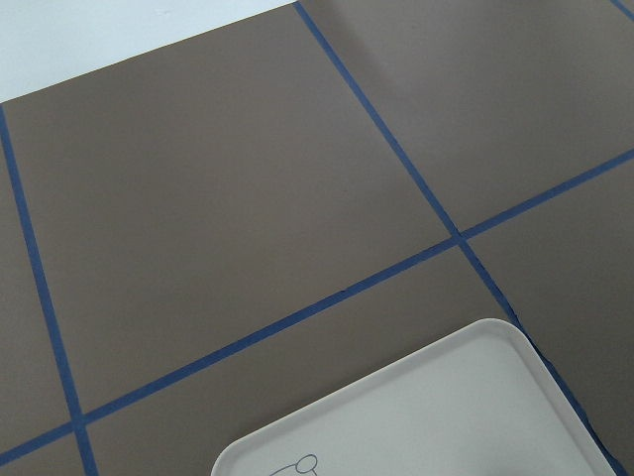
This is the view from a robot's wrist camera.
Straight-line distance, point column 317, row 164 to point column 295, row 313 in inches?
Answer:
roughly 6.9 inches
What's the camera's distance to point column 212, row 321 in inches?
Answer:
roughly 17.5 inches
Calculate the distance from point column 477, row 296 to point column 186, row 112. In inches, please.
Answer:
roughly 15.3 inches
I'd like the distance from the camera to point column 507, row 290. In inches, please.
Answer:
roughly 18.0 inches
Let me know how far beyond point column 477, row 296 point column 186, row 112 sits along the viewing direction. In inches, please.
Answer:
roughly 3.8 inches
quick q: point column 245, row 44 farther from cam than point column 295, row 313?
Answer:
yes
Q: distance between point column 245, row 44 and point column 507, row 290 in inches?
Answer:
roughly 17.2 inches
